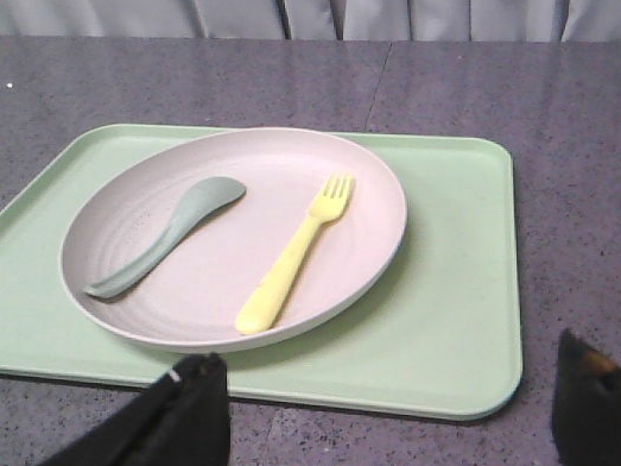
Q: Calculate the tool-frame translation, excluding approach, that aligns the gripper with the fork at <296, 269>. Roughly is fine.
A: 6 cm to the left, 8 cm down.
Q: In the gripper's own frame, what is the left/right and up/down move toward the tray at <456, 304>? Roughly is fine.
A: 5 cm to the right, 10 cm down.
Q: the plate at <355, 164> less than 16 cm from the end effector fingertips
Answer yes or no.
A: No.
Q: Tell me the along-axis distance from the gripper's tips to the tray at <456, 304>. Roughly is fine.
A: 22 cm.
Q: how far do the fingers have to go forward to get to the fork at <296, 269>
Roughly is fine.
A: 25 cm.
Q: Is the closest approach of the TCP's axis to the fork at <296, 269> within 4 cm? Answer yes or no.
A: No.
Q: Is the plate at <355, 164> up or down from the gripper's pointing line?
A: Down.
